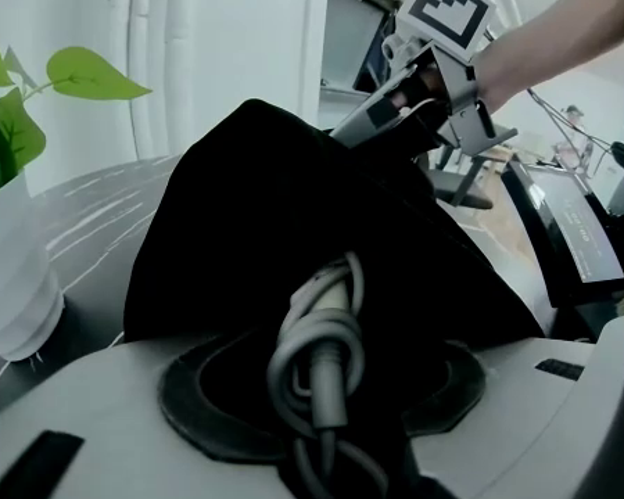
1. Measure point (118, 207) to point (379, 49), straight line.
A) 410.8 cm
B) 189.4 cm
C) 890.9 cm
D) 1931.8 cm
B)
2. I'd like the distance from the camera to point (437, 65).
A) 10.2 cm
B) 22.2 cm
A)
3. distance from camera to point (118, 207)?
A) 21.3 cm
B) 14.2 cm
A)
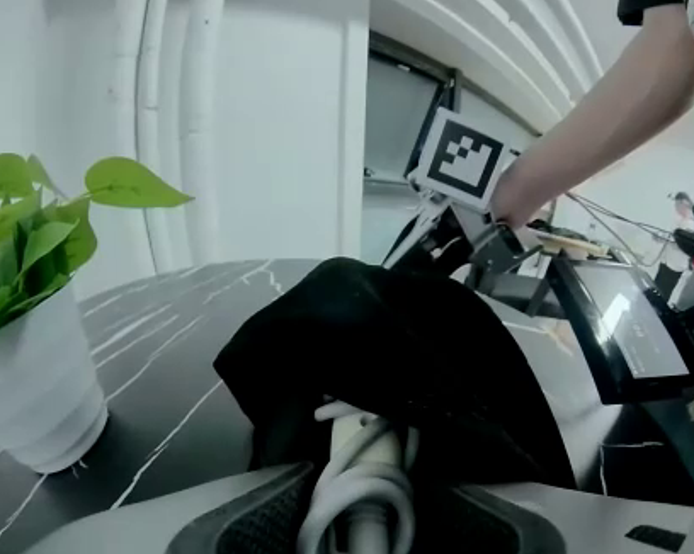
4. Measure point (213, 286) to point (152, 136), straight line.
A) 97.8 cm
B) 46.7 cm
B)
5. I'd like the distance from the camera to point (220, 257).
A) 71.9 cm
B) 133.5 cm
A)
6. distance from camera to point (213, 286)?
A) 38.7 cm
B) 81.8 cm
A)
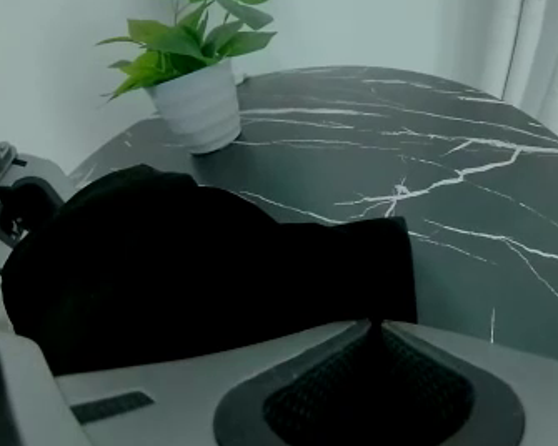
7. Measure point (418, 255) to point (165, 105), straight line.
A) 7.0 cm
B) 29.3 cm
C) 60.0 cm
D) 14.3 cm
B)
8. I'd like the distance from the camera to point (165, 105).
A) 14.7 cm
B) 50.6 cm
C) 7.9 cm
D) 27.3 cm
D)
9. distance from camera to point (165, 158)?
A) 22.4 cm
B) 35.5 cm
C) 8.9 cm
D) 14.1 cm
B)
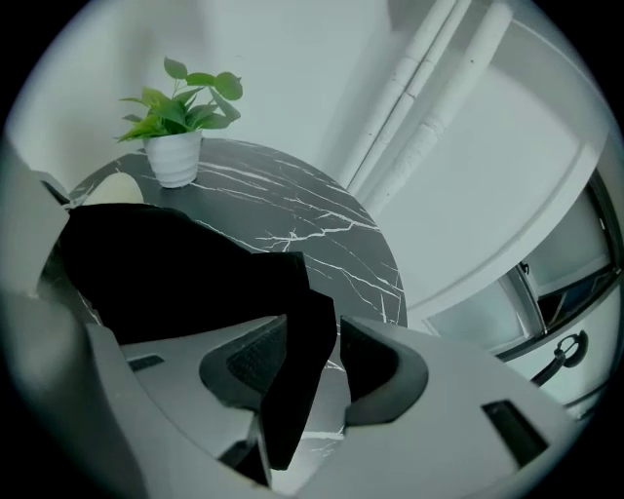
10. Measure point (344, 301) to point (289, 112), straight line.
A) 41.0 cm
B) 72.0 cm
B)
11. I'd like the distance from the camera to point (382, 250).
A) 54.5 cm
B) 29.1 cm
B)
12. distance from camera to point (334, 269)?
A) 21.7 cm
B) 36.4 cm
A)
